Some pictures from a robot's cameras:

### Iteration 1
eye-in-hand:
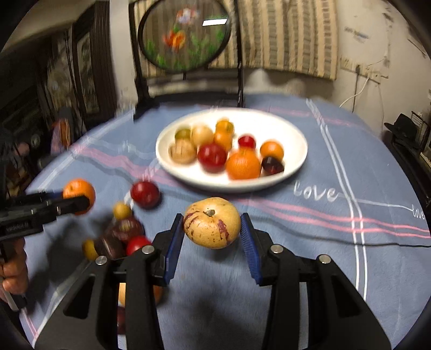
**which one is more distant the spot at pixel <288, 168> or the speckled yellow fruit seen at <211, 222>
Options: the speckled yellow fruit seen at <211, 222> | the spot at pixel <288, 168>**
the spot at pixel <288, 168>

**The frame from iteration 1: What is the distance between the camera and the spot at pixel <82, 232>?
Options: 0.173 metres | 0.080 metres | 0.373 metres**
0.173 metres


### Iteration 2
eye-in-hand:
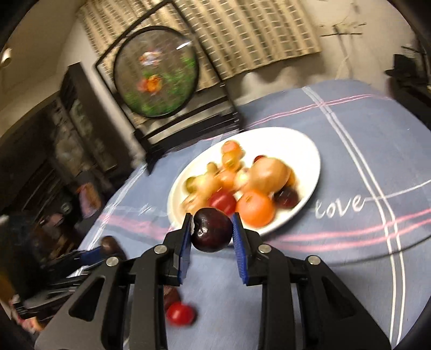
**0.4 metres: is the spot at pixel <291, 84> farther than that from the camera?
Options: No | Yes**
Yes

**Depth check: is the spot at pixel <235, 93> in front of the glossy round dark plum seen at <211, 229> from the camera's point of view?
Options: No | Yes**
No

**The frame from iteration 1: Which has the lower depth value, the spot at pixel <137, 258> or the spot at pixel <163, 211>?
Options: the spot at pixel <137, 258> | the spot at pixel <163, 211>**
the spot at pixel <137, 258>


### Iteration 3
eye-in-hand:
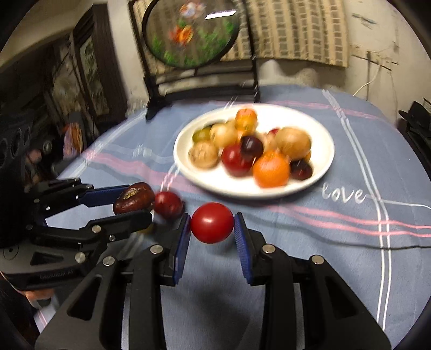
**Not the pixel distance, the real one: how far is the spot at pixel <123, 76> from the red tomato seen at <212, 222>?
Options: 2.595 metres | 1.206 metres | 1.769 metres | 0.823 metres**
1.769 metres

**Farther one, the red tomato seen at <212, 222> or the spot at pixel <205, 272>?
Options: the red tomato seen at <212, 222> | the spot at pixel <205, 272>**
the spot at pixel <205, 272>

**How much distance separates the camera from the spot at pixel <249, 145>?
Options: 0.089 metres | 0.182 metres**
0.182 metres

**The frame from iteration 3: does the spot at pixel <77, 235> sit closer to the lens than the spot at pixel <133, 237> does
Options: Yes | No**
Yes

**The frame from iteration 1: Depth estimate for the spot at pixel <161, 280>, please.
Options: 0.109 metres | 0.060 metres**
0.060 metres

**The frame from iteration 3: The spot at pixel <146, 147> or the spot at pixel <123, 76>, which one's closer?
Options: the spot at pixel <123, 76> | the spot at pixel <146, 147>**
the spot at pixel <146, 147>

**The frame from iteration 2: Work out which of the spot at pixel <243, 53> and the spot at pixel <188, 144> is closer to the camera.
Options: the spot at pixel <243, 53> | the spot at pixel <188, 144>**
the spot at pixel <188, 144>

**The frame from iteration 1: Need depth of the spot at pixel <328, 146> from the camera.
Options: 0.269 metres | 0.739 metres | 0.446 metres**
0.269 metres

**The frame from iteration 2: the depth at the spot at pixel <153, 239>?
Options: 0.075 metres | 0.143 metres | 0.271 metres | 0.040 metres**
0.271 metres

